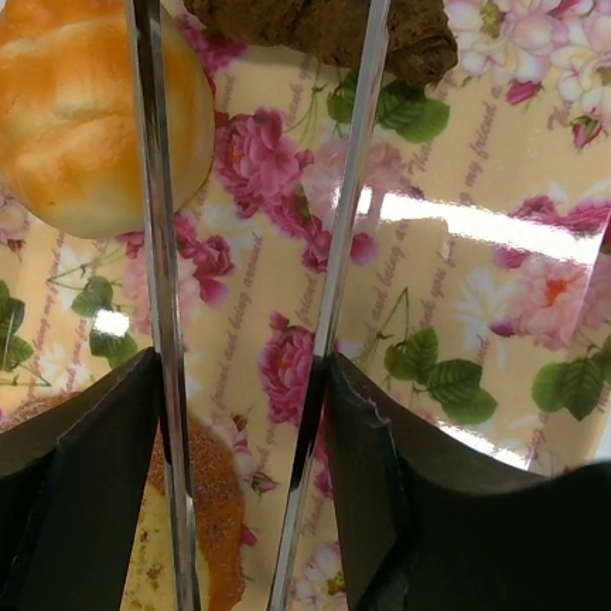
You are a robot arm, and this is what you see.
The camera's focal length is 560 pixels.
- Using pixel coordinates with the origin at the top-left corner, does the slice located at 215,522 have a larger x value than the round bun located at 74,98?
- Yes
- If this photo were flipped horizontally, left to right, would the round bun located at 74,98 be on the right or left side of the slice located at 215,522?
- Right
